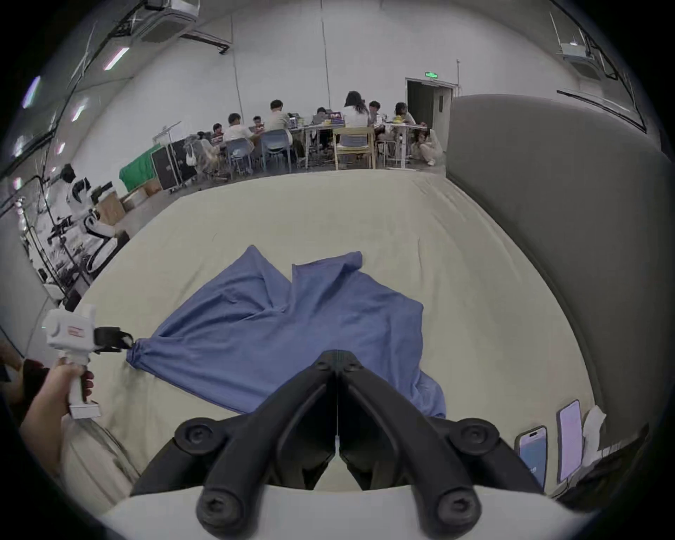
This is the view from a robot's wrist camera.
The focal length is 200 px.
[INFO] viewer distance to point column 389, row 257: 48.2 centimeters
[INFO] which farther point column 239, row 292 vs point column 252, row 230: point column 252, row 230
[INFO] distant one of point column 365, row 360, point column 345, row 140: point column 345, row 140
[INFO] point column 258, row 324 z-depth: 35.7 centimeters
